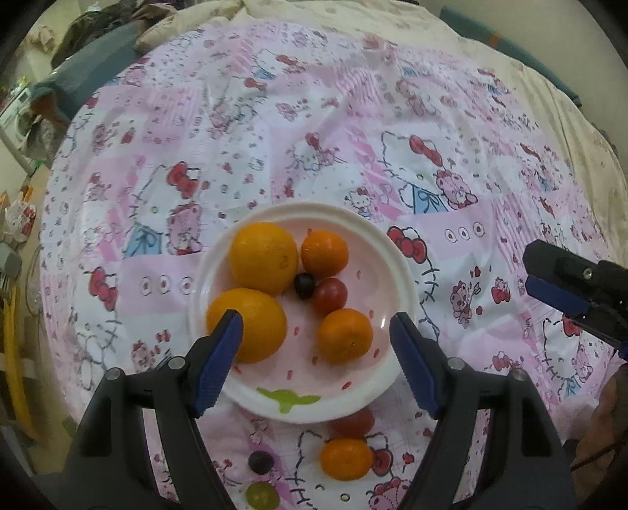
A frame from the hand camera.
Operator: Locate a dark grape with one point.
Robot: <304, 285>
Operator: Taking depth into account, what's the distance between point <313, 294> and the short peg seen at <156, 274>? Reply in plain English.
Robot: I'd need a view that shows the short peg, and this one doesn't.
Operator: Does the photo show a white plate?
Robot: Yep
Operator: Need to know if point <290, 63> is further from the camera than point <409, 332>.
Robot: Yep
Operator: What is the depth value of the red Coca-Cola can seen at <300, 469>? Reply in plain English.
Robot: This image doesn't seem to have a red Coca-Cola can in it.
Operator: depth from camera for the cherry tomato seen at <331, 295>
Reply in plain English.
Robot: The estimated depth of the cherry tomato seen at <331, 295> from the camera is 7.8 inches.
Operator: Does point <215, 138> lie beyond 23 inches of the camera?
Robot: Nope
